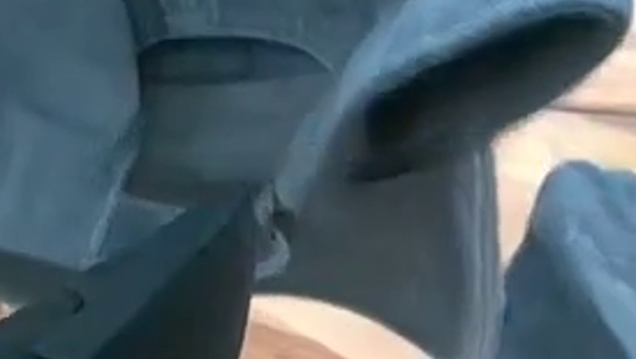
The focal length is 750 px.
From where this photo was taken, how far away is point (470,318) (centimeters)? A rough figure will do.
18 cm.
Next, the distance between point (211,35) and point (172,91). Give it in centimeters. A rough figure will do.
2 cm.
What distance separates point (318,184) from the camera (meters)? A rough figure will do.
0.16 m.
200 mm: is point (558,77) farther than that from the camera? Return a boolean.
False
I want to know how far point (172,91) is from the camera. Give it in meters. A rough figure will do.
0.20 m.
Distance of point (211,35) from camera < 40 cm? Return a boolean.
True
